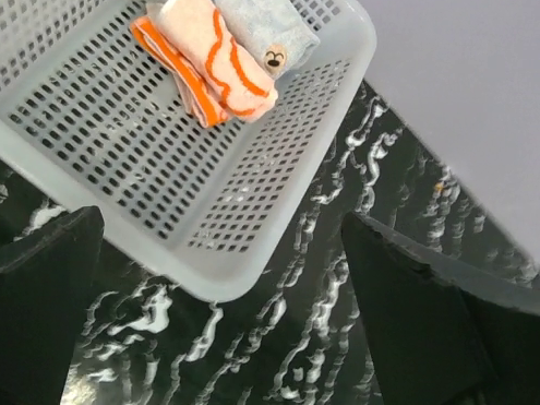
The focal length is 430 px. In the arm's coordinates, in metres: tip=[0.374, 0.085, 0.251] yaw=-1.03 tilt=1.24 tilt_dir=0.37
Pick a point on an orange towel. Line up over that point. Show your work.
Orange towel: at (200, 99)
Where the gripper would land: (86, 274)
Offset right in the image ≈ 0.075 m
Offset up in the image ≈ 0.160 m
Image right, in the arm's axes = (cos(yaw), sin(yaw)) = (cos(-1.03), sin(-1.03)) = (0.515, -0.857)
Image up, in the arm's axes = (-sin(yaw), cos(yaw)) = (0.857, 0.515)
Move = offset right × image right + offset up × image up = 0.075 × (0.515, -0.857) + 0.160 × (0.857, 0.515) = (0.176, 0.018) m
New position = tip + move = (0.374, 0.085) + (0.176, 0.018) = (0.550, 0.103) m
Distance to move = √(0.176² + 0.018²) = 0.177 m
Lined up already (within 0.02 m)? 0.177 ≥ 0.02, so no
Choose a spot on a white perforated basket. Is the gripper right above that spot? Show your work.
White perforated basket: at (33, 58)
Where the gripper would land: (86, 274)
Offset right in the image ≈ -0.069 m
Offset up in the image ≈ 0.170 m
Image right, in the arm's axes = (cos(yaw), sin(yaw)) = (cos(-1.03), sin(-1.03)) = (0.515, -0.857)
Image up, in the arm's axes = (-sin(yaw), cos(yaw)) = (0.857, 0.515)
Move = offset right × image right + offset up × image up = -0.069 × (0.515, -0.857) + 0.170 × (0.857, 0.515) = (0.110, 0.147) m
New position = tip + move = (0.374, 0.085) + (0.110, 0.147) = (0.484, 0.232) m
Distance to move = √(0.110² + 0.147²) = 0.184 m
Lined up (within 0.02 m)? 0.184 ≥ 0.02, so no
